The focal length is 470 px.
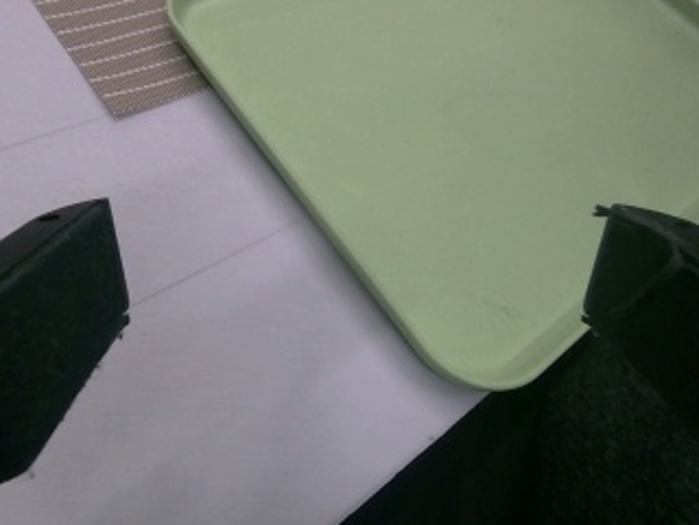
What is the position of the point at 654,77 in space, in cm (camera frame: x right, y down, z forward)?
(20.8, -12.6, 33.4)

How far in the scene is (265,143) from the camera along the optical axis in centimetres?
21.6

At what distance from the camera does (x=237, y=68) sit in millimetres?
241

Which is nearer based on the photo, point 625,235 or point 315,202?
point 625,235

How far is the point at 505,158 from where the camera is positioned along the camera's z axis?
0.849 ft

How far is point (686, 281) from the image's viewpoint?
2.58 inches

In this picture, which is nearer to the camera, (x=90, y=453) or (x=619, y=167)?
(x=90, y=453)

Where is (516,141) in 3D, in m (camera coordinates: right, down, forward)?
(0.092, -0.067, 0.268)

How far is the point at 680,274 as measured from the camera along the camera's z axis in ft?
0.218

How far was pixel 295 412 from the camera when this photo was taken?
0.171 m

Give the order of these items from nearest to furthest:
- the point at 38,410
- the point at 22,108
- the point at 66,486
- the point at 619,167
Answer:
the point at 38,410
the point at 66,486
the point at 22,108
the point at 619,167

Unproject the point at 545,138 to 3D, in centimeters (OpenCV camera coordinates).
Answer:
(11.1, -7.0, 27.5)

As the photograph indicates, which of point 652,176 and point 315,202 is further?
point 652,176

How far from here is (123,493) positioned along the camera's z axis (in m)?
0.144

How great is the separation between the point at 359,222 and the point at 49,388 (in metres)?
0.162

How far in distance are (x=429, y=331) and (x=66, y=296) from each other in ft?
0.499

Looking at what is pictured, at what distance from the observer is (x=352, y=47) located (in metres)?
0.272

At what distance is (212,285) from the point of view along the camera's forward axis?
18.5 cm

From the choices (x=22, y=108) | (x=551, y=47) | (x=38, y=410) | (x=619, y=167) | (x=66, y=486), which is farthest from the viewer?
(x=551, y=47)

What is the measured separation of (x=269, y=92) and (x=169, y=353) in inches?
5.55

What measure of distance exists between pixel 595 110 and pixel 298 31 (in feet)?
0.615

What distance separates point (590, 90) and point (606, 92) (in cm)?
1.1

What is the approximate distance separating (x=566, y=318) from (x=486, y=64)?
16.6 centimetres
